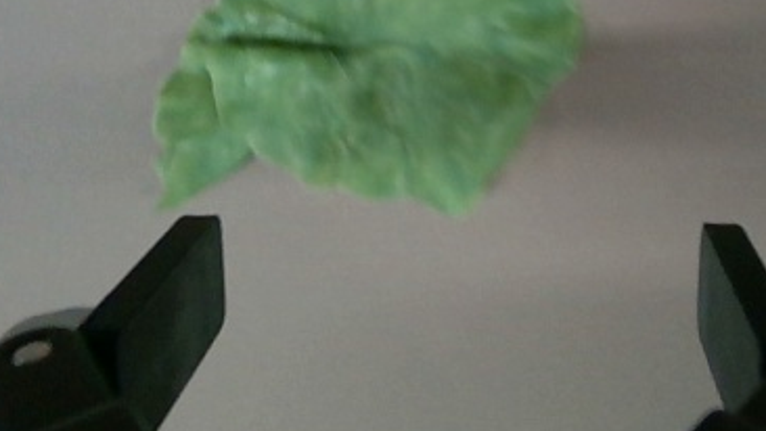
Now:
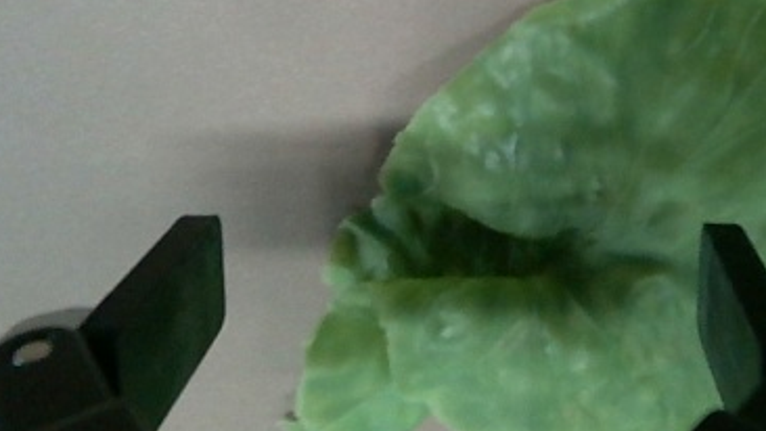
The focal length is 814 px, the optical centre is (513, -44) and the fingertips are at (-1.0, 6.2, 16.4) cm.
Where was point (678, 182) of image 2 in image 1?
out of view
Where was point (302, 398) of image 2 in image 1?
[156, 119]
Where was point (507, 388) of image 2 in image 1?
[296, 127]
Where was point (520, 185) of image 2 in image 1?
out of view
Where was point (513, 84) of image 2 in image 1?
out of view
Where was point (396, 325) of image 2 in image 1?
[218, 73]
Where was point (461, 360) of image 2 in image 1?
[265, 105]
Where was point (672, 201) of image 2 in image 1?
[404, 0]
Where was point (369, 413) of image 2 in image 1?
[209, 148]
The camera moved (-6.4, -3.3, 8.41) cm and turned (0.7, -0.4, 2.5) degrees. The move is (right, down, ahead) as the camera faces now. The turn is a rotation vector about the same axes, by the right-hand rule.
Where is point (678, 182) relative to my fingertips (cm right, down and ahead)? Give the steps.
In image 1: out of view, so can't triangulate
Estimated depth ≈ 16.5 cm
Right of the camera = (x - centre x) × depth / focal length = (678 - 513) × 16.5 / 814 = 3.3 cm
Down from the camera = (y - centre y) × depth / focal length = (182 - (-44)) × 16.5 / 814 = 4.6 cm
Offset = (right, down, depth) - fingertips = (3.3, 4.6, 16.5) - (-1.0, 6.2, 16.4) = (4.3, -1.6, 0.1) cm
Between the fingers? maybe
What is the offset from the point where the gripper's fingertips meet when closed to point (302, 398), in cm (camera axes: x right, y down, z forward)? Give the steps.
In image 1: (156, 119)
Lens distortion: small
Without the rotation = (156, 119) rotated by (-0.7, 0.4, -2.5) degrees = (169, 144)
Parallax in y = 144 - 398 = -254 px
Pixels from centre = 144 - (-44) = 188 px
Depth = (focal length × move down - pixels from centre × move ahead) / parallax = (814 × (-3.3) - 188 × 8.41) / (-254) = (-2686.2 - 1581.08) / (-254) = -4267.28 / (-254) = 16.8 cm
Right of the camera = (x - centre x) × depth / focal length = (302 - 513) × 16.8 / 814 = -4.4 cm
Down from the camera = (y - centre y) × depth / focal length = (398 - (-44)) × 16.8 / 814 = 9.1 cm
Offset = (right, down, depth) - fingertips = (-4.4, 9.1, 16.8) - (-1.0, 6.2, 16.4) = (-3.4, 2.9, 0.4) cm
Between the fingers? no
